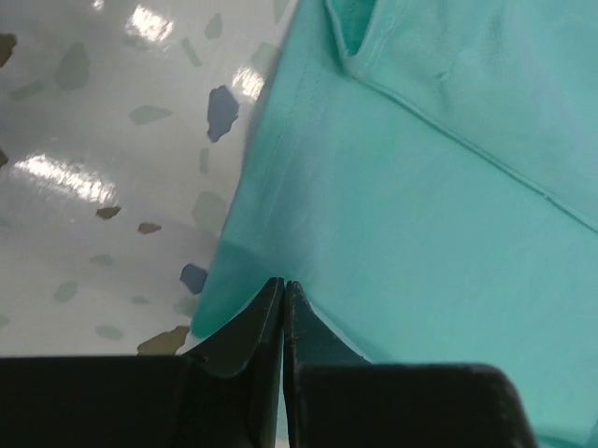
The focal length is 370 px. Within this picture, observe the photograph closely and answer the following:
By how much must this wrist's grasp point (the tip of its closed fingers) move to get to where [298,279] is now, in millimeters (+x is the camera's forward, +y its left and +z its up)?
(32, -5, -2)

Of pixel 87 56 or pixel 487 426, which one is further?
pixel 87 56

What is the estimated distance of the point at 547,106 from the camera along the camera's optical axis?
0.572 ft

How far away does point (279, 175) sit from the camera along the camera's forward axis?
0.160 metres

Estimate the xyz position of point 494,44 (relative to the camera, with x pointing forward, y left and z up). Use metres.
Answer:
(0.150, -0.079, 0.076)

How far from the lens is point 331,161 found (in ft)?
0.544

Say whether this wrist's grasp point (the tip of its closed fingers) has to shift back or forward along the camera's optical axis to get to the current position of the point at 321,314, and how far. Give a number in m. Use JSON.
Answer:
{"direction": "forward", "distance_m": 0.042}

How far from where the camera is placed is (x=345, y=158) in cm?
16.8

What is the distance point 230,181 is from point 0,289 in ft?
0.325

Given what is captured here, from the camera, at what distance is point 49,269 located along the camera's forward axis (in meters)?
0.144

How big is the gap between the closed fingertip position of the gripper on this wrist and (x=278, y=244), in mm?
28

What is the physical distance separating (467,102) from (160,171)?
13.6 centimetres

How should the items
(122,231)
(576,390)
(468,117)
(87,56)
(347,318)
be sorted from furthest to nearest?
1. (576,390)
2. (347,318)
3. (468,117)
4. (122,231)
5. (87,56)

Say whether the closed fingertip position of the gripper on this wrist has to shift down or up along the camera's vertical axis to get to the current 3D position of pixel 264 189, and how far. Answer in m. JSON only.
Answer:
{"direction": "up", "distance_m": 0.041}

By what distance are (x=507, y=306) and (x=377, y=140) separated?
0.482 feet

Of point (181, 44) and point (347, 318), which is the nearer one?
point (181, 44)

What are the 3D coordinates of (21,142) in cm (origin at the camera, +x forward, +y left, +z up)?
(12.8, 10.1, 3.0)

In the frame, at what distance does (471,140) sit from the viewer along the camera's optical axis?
17.9 centimetres

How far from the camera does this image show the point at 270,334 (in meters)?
0.089

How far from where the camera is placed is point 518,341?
0.247m

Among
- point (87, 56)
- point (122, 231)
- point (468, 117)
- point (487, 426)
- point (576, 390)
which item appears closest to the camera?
point (487, 426)

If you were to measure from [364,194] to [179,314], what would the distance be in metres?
0.104

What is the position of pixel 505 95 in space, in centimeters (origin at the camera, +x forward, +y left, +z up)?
(16.2, -9.0, 5.9)

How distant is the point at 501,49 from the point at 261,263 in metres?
0.140

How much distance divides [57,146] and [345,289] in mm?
141

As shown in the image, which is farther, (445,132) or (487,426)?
(445,132)

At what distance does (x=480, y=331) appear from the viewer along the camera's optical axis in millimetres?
233
